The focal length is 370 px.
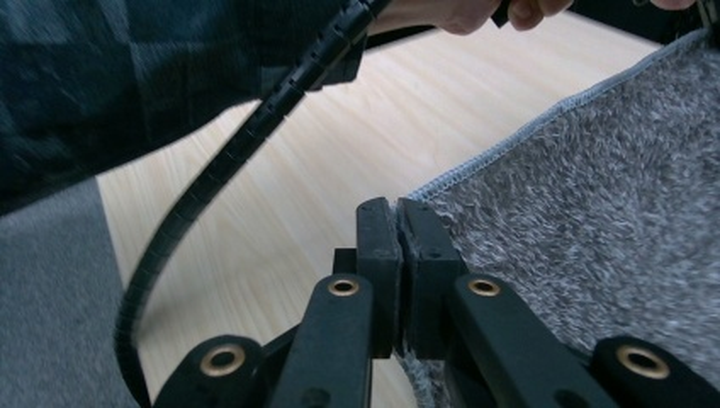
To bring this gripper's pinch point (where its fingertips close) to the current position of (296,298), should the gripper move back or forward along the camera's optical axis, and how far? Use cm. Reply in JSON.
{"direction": "forward", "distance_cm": 11.3}

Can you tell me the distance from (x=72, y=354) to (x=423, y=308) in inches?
37.52

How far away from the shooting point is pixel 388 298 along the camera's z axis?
80 millimetres

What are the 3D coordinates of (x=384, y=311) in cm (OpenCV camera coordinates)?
(0.5, 2.3, 8.0)

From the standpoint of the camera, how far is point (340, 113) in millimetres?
357

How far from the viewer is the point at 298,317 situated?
21.7 cm

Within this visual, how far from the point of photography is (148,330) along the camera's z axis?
0.21m

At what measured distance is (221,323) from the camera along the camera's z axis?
0.705 feet

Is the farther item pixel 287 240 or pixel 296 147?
pixel 296 147

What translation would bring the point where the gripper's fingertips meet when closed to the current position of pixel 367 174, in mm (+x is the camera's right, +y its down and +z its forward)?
(-2, -30, 186)

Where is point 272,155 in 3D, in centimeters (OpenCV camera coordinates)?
(-7.5, -4.1, 31.8)

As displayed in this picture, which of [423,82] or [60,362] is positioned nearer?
[423,82]

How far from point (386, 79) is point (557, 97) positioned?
0.17 metres

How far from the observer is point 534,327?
0.06 metres

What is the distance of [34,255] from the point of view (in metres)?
0.93

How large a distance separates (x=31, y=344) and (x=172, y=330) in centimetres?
83.5

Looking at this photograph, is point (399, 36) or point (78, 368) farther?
point (78, 368)

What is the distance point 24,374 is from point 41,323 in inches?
4.32

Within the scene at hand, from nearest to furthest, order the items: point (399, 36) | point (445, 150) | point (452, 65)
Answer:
point (445, 150) < point (452, 65) < point (399, 36)

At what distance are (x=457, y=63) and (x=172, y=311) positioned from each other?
374mm

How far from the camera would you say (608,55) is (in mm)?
427

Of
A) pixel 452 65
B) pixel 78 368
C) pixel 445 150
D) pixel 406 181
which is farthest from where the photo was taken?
pixel 78 368

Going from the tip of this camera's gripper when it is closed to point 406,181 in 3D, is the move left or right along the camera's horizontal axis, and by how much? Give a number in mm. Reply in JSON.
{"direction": "right", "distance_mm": 29}

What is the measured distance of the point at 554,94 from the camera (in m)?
0.37

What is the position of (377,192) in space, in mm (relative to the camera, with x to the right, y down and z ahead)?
(14, -8, 285)

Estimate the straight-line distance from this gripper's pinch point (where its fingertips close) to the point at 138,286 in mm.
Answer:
166

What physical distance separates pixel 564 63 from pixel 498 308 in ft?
1.45
